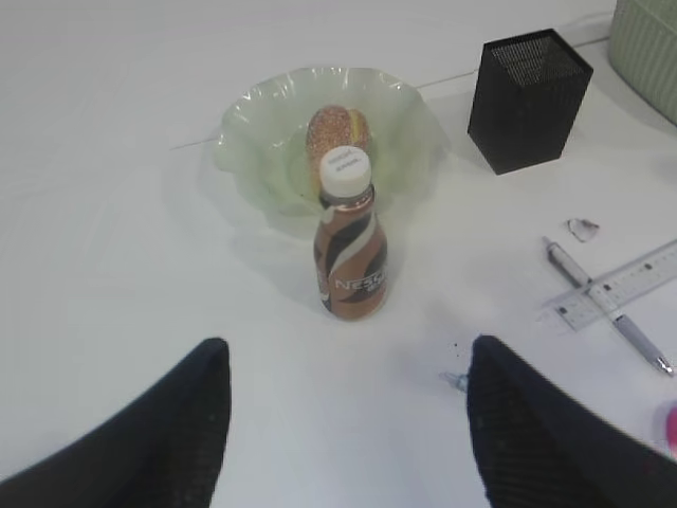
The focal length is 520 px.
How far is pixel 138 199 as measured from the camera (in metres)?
0.54

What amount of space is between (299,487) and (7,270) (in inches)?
13.49

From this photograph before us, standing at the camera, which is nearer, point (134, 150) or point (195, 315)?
point (195, 315)

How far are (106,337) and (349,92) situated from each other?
0.35 metres

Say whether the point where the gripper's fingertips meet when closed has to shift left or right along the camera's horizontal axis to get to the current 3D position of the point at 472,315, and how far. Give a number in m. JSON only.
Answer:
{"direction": "right", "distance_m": 0.110}

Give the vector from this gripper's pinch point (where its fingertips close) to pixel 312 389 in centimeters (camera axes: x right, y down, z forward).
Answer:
(-2.3, 8.8, 28.7)

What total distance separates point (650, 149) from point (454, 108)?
0.676ft

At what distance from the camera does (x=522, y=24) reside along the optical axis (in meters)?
0.69

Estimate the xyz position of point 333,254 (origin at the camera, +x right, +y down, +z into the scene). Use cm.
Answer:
(-0.4, 1.3, 37.0)

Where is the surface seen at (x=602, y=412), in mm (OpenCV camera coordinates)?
(193, 129, 386)

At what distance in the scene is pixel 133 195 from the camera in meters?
0.54

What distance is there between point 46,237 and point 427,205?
0.38 meters

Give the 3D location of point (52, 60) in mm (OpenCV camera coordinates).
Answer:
(-382, -234, 699)

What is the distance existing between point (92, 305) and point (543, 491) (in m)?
0.46

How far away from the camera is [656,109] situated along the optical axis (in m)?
0.58

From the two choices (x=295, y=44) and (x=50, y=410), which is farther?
(x=295, y=44)

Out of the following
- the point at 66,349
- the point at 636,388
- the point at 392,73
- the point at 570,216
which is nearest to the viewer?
the point at 636,388

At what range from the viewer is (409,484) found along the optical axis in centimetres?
36.3

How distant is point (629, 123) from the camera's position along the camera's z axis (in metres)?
0.57

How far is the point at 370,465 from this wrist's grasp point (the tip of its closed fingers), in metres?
0.28

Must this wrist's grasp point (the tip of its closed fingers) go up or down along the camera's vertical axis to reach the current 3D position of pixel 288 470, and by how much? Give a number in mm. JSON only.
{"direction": "down", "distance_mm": 135}

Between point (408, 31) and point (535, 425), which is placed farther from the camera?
point (408, 31)

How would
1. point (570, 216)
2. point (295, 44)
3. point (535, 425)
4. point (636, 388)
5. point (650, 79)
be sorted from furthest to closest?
point (295, 44)
point (650, 79)
point (570, 216)
point (636, 388)
point (535, 425)

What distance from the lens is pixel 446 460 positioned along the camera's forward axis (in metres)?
0.37

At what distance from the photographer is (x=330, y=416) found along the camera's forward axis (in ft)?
1.29

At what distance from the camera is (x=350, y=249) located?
0.36 m

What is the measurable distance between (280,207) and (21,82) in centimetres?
43.1
